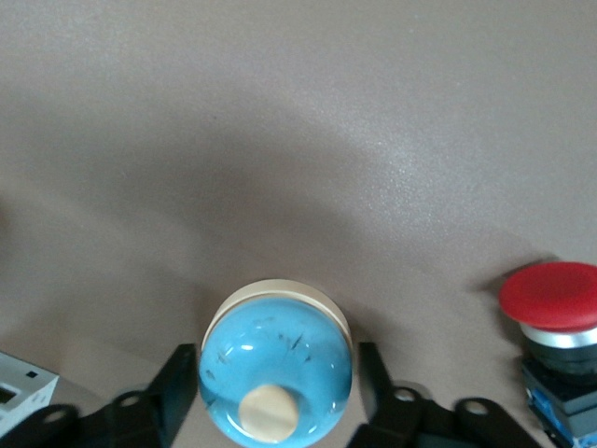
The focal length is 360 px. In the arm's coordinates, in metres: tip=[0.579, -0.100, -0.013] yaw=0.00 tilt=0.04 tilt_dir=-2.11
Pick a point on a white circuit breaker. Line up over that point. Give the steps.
White circuit breaker: at (28, 386)
Going straight down, the gripper lands at: (276, 356)
Gap right in the image ≈ -0.103 m
Gap up in the image ≈ -0.004 m
Image right, in the arm's axes = (cos(yaw), sin(yaw)) = (cos(0.00), sin(0.00)) = (1.000, 0.000)
Image up, in the arm's axes = (-sin(yaw), cos(yaw)) = (0.000, 1.000)
Move = gap right × image right + gap up × image up = -0.103 × (1.000, 0.000) + (-0.004) × (0.000, 1.000) = (-0.103, -0.004) m
New position = tip + move = (0.579, -0.100) + (-0.103, -0.004) = (0.476, -0.104) m
Length of the move = √((-0.103)² + (-0.004)²) = 0.103 m
Lined up before the move (within 0.02 m)? 0.103 ≥ 0.02, so no
